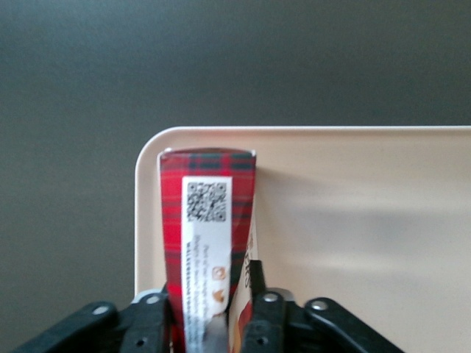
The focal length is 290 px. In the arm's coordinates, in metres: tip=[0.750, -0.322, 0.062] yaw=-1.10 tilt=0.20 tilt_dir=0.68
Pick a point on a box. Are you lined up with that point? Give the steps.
Box: at (207, 220)
Where the gripper would land: (216, 271)
Error right in the image ≈ 0.003 m
Error up in the image ≈ 0.035 m
Image right, in the arm's axes = (cos(yaw), sin(yaw)) = (cos(-1.10), sin(-1.10)) = (0.454, -0.891)
Image up, in the arm's axes = (-sin(yaw), cos(yaw)) = (0.891, 0.454)
Move = error right * image right + error up * image up = 0.003 * (0.454, -0.891) + 0.035 * (0.891, 0.454) = (0.033, 0.013) m
Target = tip + move = (0.750, -0.322) + (0.033, 0.013) = (0.783, -0.309) m
Length of the move = sqrt(0.033^2 + 0.013^2) = 0.035 m
Lined up (within 0.02 m)? 0.035 >= 0.02, so no
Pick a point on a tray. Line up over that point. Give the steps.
Tray: at (368, 220)
Where the gripper would land: (216, 271)
Error right in the image ≈ 0.108 m
Error up in the image ≈ 0.023 m
Image right, in the arm's axes = (cos(yaw), sin(yaw)) = (cos(-1.10), sin(-1.10)) = (0.454, -0.891)
Image up, in the arm's axes = (-sin(yaw), cos(yaw)) = (0.891, 0.454)
Move = error right * image right + error up * image up = 0.108 * (0.454, -0.891) + 0.023 * (0.891, 0.454) = (0.070, -0.086) m
Target = tip + move = (0.750, -0.322) + (0.070, -0.086) = (0.820, -0.408) m
Length of the move = sqrt(0.070^2 + (-0.086)^2) = 0.111 m
Already lined up (within 0.02 m)? 0.111 >= 0.02, so no
